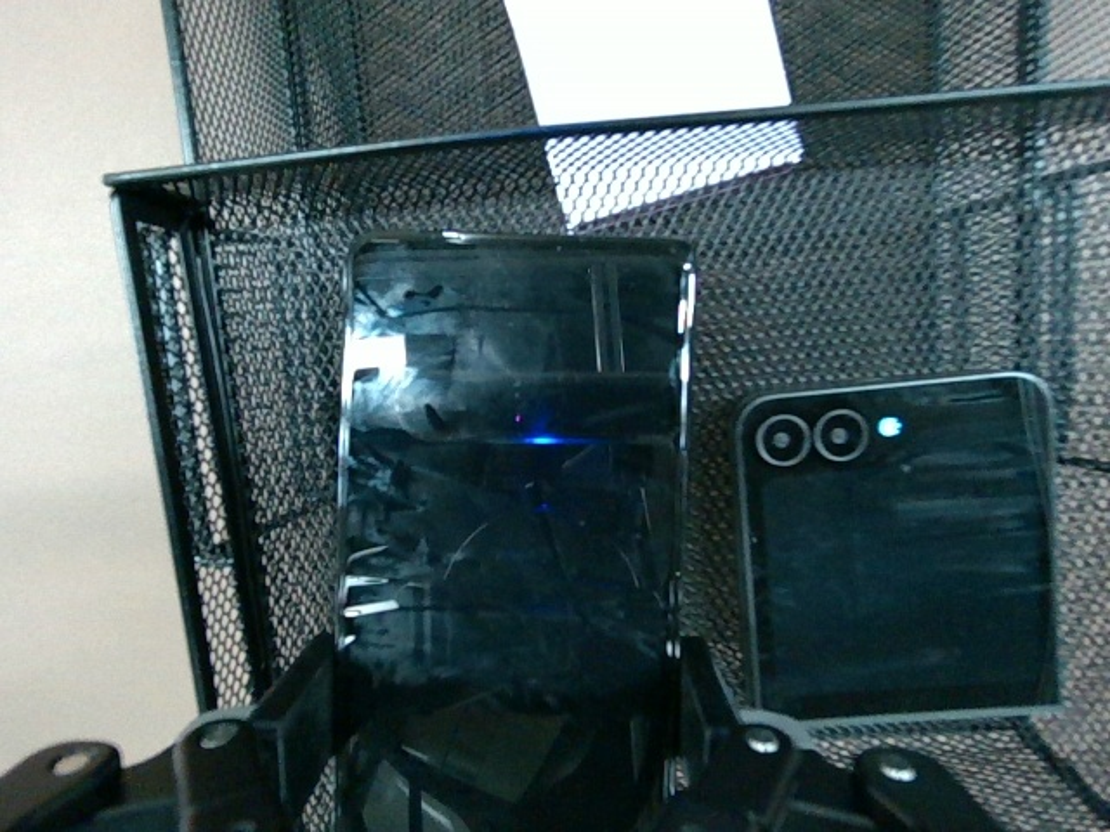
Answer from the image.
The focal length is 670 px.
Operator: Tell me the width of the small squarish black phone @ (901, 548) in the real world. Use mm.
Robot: approx. 70 mm
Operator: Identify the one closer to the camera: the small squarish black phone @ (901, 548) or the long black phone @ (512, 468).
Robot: the long black phone
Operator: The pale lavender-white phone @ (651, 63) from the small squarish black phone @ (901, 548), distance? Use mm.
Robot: approx. 152 mm
